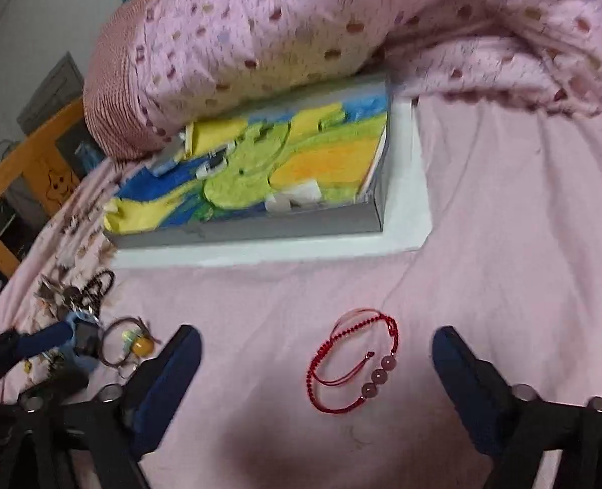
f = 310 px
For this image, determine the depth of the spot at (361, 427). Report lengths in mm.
128
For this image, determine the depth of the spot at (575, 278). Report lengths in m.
0.116
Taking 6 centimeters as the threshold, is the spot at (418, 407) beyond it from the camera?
yes
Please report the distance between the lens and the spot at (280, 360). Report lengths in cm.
17.3
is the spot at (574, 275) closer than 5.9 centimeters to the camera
no
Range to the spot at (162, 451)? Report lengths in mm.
153
